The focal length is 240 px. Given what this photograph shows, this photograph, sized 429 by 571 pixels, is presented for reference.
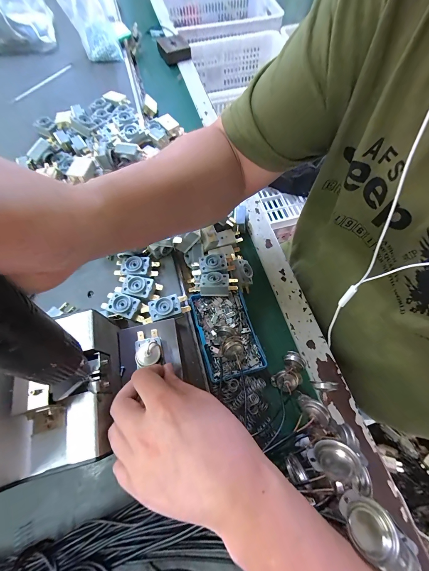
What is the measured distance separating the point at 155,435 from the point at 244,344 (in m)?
0.17

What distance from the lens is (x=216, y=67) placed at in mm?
1062

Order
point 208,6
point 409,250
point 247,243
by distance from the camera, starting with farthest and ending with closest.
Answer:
point 208,6
point 247,243
point 409,250

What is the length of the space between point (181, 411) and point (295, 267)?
0.31m

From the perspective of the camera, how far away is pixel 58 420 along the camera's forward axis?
19.7cm

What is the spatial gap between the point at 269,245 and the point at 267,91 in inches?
8.24

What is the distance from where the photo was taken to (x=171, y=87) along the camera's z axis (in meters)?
0.61

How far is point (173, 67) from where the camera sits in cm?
62.7

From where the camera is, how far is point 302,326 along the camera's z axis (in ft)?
1.10

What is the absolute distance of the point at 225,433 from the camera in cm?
17.8

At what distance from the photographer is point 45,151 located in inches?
15.60

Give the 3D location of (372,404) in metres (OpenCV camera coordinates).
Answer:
(0.207, 0.156, 0.320)

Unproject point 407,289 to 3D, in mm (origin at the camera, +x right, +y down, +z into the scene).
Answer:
(178, 4, 226)

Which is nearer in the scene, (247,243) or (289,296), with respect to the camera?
(289,296)

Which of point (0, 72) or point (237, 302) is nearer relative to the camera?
point (237, 302)

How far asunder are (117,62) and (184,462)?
0.81m

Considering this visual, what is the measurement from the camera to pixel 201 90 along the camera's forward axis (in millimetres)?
649

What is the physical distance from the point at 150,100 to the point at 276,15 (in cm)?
103.0

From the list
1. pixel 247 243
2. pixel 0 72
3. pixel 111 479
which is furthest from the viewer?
pixel 0 72

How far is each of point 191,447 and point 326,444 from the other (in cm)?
9.6

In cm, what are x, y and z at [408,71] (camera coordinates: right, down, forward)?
(12.9, -14.3, 16.3)

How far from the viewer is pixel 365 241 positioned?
26.7 centimetres

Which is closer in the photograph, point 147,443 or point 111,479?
point 147,443
